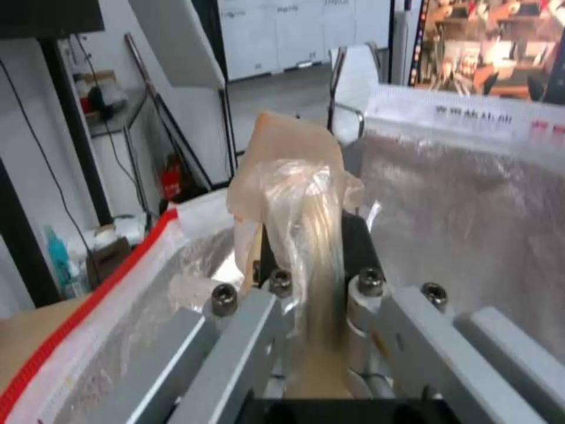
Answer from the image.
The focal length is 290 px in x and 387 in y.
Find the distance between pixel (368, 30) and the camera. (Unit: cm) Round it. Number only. 268
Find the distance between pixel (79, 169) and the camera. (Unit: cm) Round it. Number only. 125
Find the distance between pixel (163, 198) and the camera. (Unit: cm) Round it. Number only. 235
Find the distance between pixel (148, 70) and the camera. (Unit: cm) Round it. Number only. 243
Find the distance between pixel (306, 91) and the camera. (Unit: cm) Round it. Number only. 287
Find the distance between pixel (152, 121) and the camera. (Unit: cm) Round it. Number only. 238
